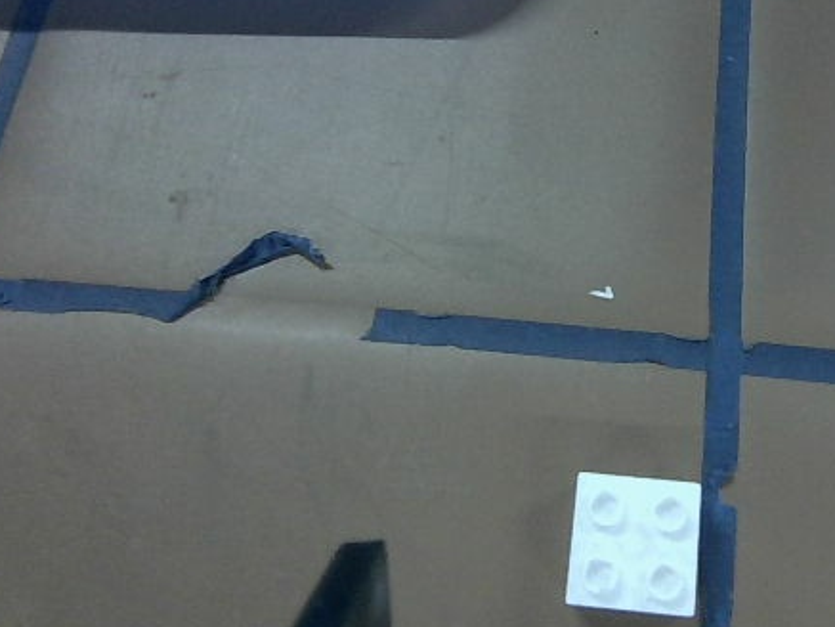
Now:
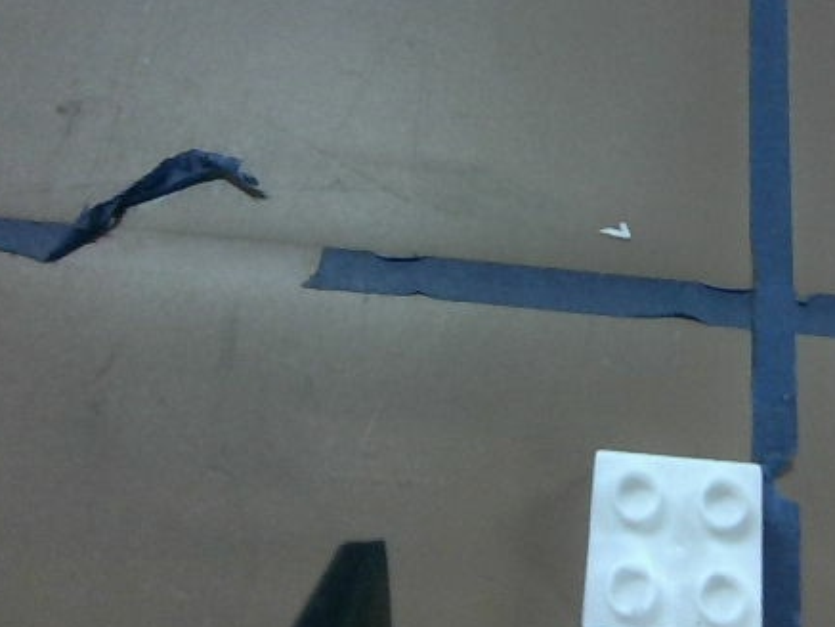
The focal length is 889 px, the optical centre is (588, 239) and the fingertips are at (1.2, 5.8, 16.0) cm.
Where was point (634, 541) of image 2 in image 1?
[604, 540]
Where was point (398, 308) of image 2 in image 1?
[433, 356]
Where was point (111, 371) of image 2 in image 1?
[221, 406]
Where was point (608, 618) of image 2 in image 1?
[584, 595]
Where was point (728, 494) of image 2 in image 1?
[675, 506]
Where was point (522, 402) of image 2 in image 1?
[527, 430]
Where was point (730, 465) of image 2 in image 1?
[679, 484]
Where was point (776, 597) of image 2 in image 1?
[715, 579]
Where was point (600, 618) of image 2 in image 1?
[578, 595]
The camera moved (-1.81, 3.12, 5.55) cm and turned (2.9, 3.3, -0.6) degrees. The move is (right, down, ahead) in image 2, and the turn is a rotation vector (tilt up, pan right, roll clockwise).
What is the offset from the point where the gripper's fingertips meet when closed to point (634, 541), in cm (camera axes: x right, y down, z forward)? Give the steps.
Match in image 1: (604, 540)
Lens distortion: small
Corrected for the turn = (604, 540) rotated by (-2.9, -3.3, 0.6) degrees = (549, 591)
Shift in x = 549 - 634 = -85 px
Pixels from centre = 549 - 588 = -39 px
Depth = (focal length * move right - pixels from centre * move ahead) / shift = (889 * (-1.81) - (-39) * 5.55) / (-85) = (-1609.09 - (-216.45)) / (-85) = -1392.64 / (-85) = 16.4 cm
Right of the camera = (x - centre x) * depth / focal length = (634 - 588) * 16.4 / 889 = 0.8 cm
Down from the camera = (y - centre y) * depth / focal length = (541 - 239) * 16.4 / 889 = 5.6 cm
Offset = (right, down, depth) - fingertips = (0.8, 5.6, 16.4) - (1.2, 5.8, 16.0) = (-0.4, -0.2, 0.4) cm
Is that point where the fingertips would close? yes
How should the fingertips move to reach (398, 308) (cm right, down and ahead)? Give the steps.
Match in image 1: (433, 356)
Lens distortion: small
Corrected for the turn = (433, 356) rotated by (-2.9, -3.3, 0.6) degrees = (377, 402)
Shift in y = 402 - 308 = 94 px
Pixels from centre = 402 - 239 = 163 px
Depth = (focal length * move down - pixels from centre * move ahead) / shift = (889 * 3.12 - 163 * 5.55) / 94 = (2773.68 - 904.65) / 94 = 1869.03 / 94 = 19.9 cm
Right of the camera = (x - centre x) * depth / focal length = (398 - 588) * 19.9 / 889 = -4.3 cm
Down from the camera = (y - centre y) * depth / focal length = (308 - 239) * 19.9 / 889 = 1.5 cm
Offset = (right, down, depth) - fingertips = (-4.3, 1.5, 19.9) - (1.2, 5.8, 16.0) = (-5.5, -4.3, 3.9) cm
Is that point where the fingertips would close? no
